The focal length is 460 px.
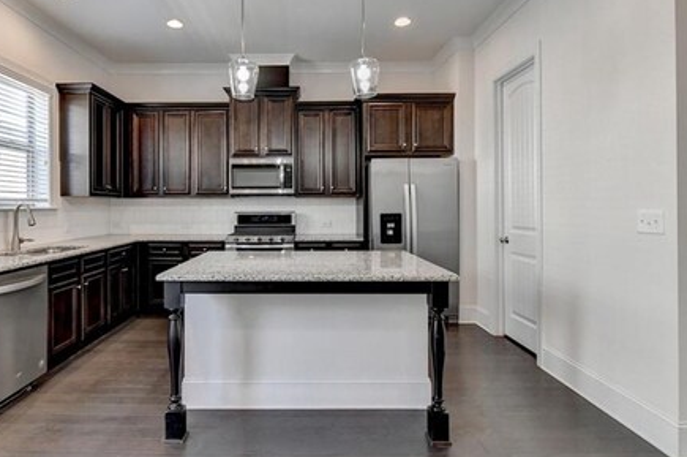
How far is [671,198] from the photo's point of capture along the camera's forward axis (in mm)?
2491

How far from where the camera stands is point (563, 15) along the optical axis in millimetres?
3359

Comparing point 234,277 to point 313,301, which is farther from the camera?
point 313,301

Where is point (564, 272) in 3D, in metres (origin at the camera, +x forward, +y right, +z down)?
(3.45, 1.49, 0.29)

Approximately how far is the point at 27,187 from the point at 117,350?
5.37 ft

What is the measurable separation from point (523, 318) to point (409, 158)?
1.91 metres

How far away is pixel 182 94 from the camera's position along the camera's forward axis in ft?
18.2

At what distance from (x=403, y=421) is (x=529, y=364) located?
151cm

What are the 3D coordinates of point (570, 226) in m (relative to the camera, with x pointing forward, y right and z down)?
(3.35, 1.49, -0.02)

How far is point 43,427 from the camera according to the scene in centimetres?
250

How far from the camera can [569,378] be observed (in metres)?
3.44

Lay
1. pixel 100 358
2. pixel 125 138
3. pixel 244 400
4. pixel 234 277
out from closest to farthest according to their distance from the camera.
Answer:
pixel 234 277 → pixel 244 400 → pixel 100 358 → pixel 125 138

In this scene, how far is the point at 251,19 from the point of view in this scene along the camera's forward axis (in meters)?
4.13

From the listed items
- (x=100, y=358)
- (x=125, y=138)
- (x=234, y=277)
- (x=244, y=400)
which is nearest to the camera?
(x=234, y=277)

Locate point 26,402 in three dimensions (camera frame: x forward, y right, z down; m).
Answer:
(2.81, -2.06, 1.13)

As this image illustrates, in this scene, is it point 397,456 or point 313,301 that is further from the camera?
point 313,301

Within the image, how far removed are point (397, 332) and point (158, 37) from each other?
3753mm

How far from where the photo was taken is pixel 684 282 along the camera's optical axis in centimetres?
249

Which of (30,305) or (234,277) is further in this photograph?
(30,305)

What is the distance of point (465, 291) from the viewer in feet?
16.9

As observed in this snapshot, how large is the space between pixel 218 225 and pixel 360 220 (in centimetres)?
176

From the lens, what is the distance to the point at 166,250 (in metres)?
4.96

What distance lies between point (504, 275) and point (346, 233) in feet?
6.21
